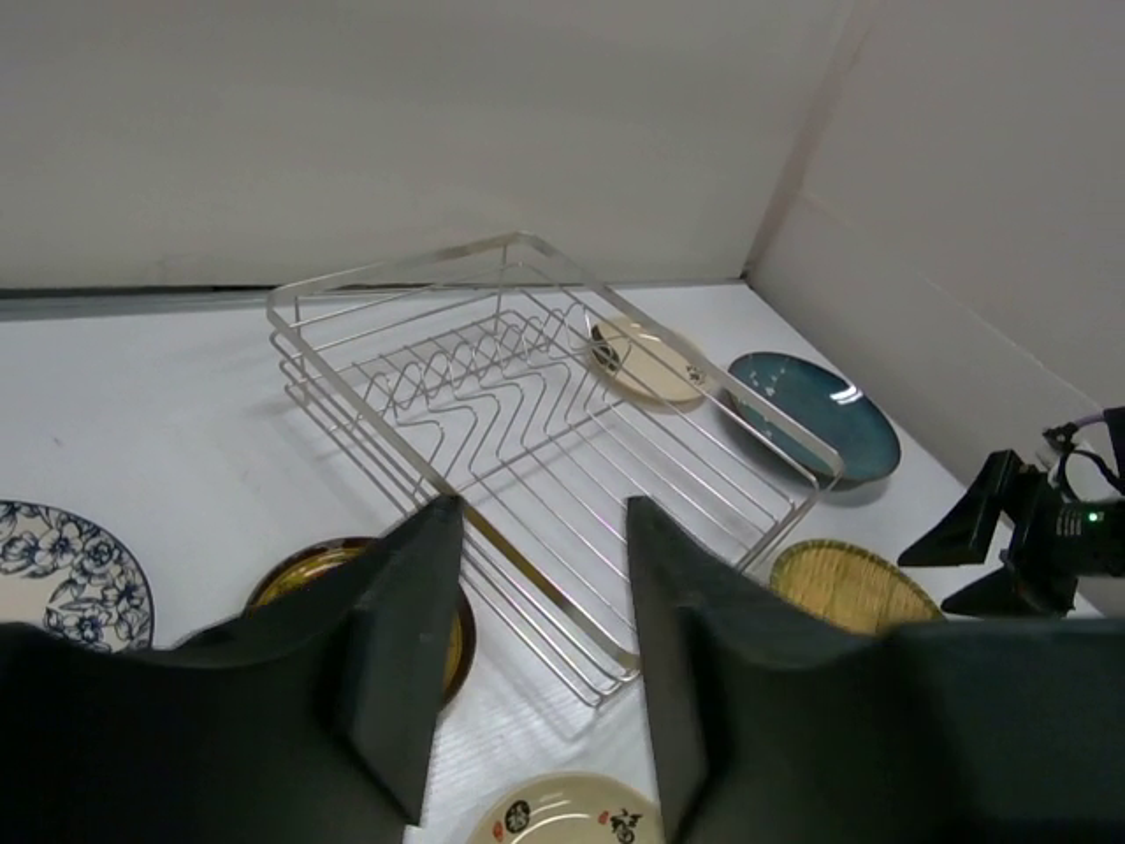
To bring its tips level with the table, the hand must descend 32.4 cm.
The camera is 43.3 cm above the table.
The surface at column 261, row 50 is 22.6 cm above the table.
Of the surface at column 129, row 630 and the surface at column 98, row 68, the surface at column 98, row 68 is higher.
